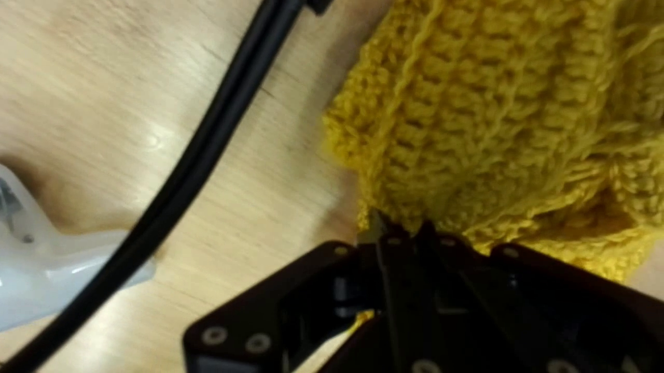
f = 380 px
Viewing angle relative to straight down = 24°
